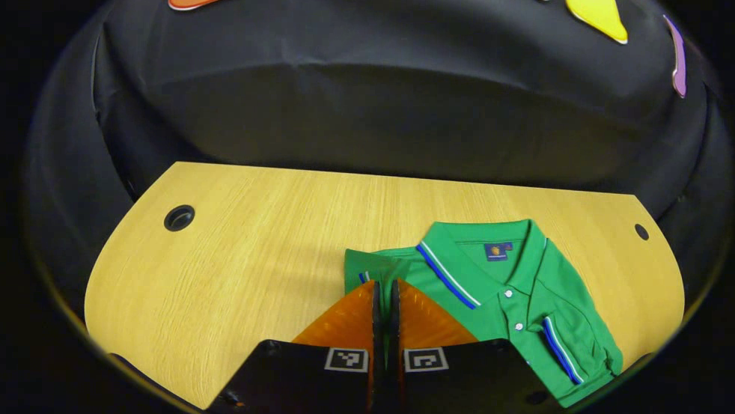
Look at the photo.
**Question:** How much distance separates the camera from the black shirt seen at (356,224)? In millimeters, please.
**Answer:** There isn't a black shirt in this view.

**Question:** At which pixel can you see a wooden table, and how far away, in millimeters?
**Answer:** (246,267), 211 millimeters

**Question:** Point to the shirt, then give the depth in millimeters.
**Answer:** (508,289), 198 millimeters

**Question:** Estimate the camera's range to the spot at (421,131). In millimeters, please.
**Answer:** About 282 millimeters.

